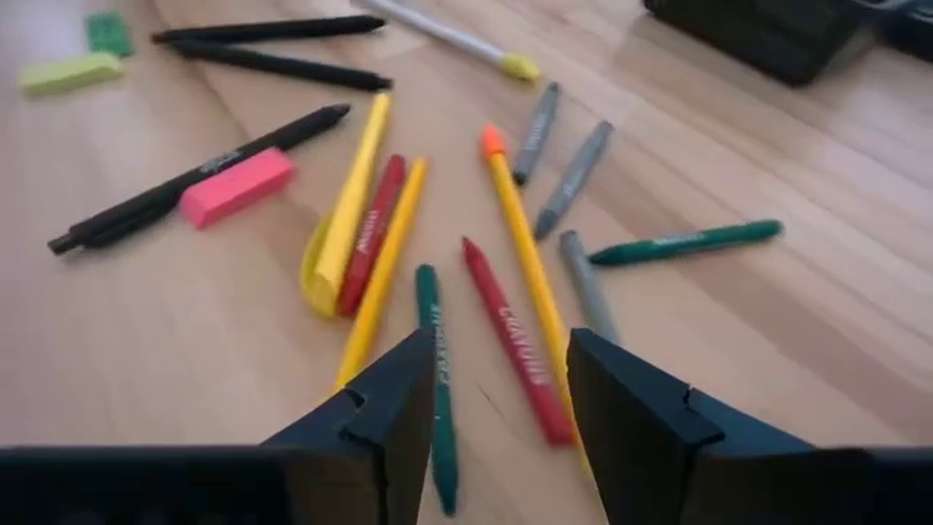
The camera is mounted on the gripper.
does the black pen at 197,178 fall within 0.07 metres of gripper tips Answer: No.
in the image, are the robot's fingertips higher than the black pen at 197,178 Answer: No.
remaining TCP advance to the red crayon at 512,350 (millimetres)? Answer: 50 millimetres.
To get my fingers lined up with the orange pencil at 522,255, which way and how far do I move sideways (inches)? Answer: 0.5 inches right.
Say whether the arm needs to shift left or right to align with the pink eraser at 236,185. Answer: Left.
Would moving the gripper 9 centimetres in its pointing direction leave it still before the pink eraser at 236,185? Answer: Yes.
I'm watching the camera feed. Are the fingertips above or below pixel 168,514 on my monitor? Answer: Above.
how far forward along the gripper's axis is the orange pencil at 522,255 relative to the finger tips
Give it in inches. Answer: 3.4 inches.
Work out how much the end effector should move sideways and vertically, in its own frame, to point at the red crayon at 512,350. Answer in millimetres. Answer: 6 millimetres right; 31 millimetres down.
